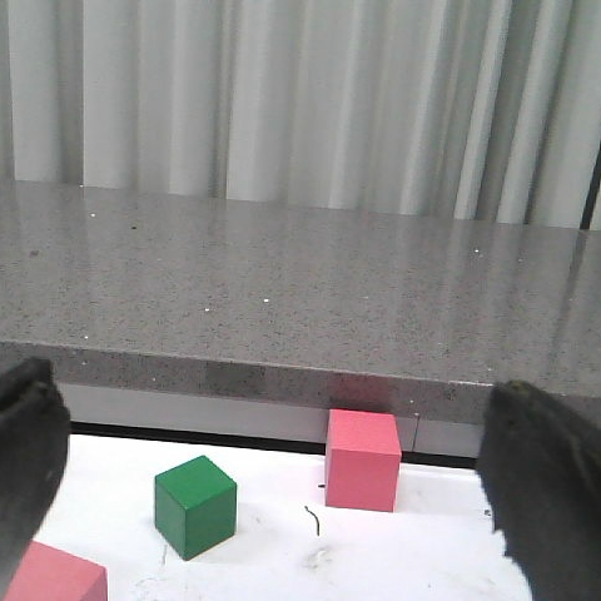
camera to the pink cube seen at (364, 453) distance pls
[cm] It's about 51.7 cm away.
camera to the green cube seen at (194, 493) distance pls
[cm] It's about 47.0 cm away.
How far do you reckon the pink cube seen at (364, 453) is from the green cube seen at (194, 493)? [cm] They're about 14.4 cm apart.
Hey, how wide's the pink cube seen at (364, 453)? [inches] I'd estimate 2.4 in.
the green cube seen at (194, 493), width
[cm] Around 7.5 cm, I'd say.
